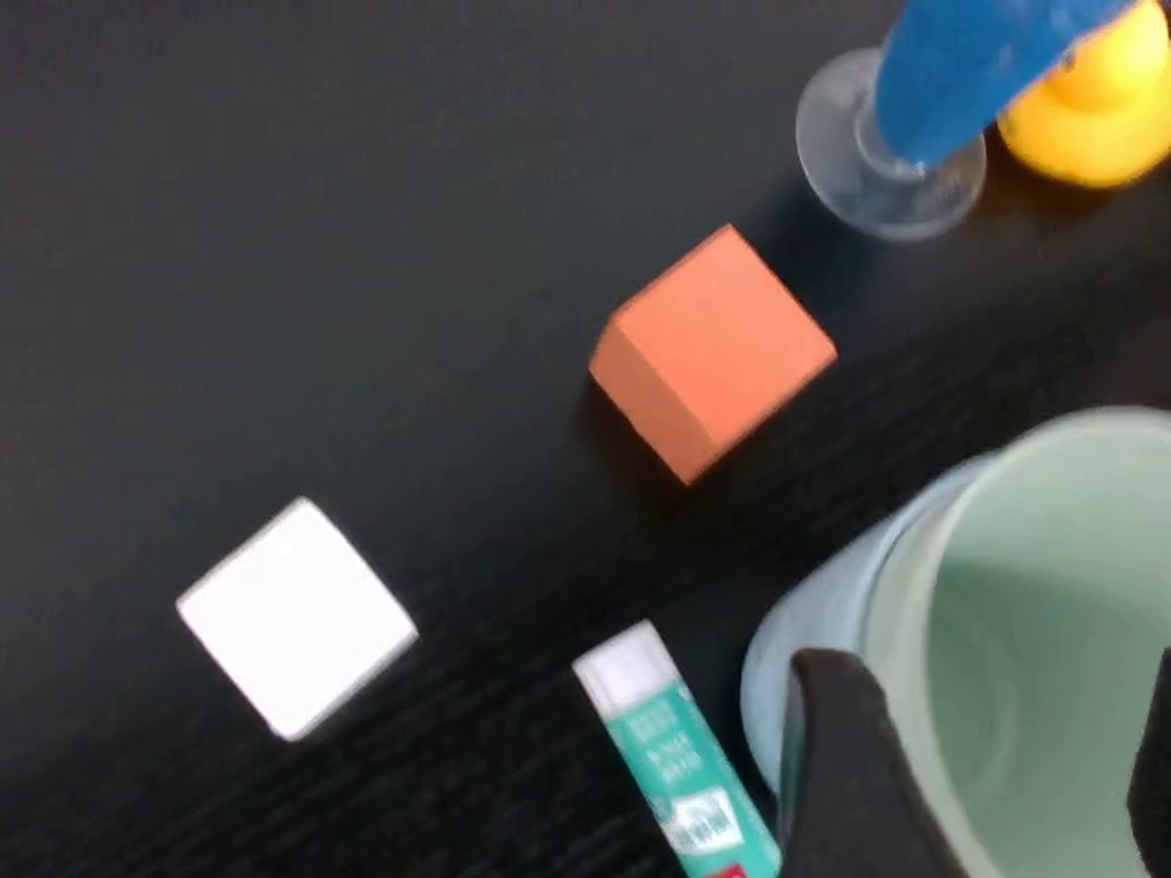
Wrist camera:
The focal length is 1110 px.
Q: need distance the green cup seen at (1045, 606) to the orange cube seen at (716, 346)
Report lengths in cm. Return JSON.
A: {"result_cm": 9.1}
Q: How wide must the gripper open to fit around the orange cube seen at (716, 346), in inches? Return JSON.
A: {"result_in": 2.1}
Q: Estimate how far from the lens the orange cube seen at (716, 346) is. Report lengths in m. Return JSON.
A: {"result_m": 0.263}
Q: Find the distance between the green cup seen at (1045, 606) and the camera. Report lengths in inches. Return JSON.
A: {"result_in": 9.1}
